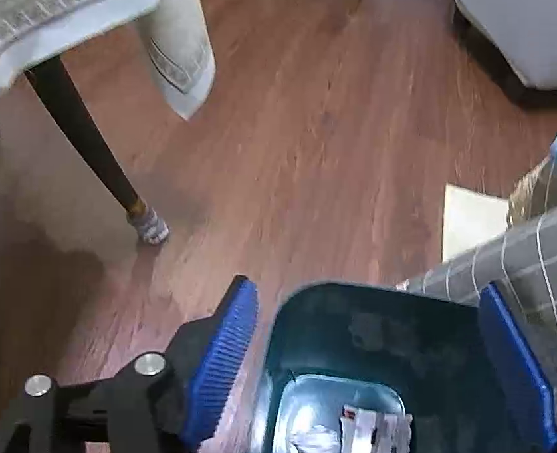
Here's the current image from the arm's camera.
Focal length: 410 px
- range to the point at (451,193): 0.77 m
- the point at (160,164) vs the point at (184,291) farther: the point at (160,164)
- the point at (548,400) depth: 0.06 m
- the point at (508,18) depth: 0.85 m
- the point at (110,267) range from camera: 0.66 m
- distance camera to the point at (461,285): 0.36 m
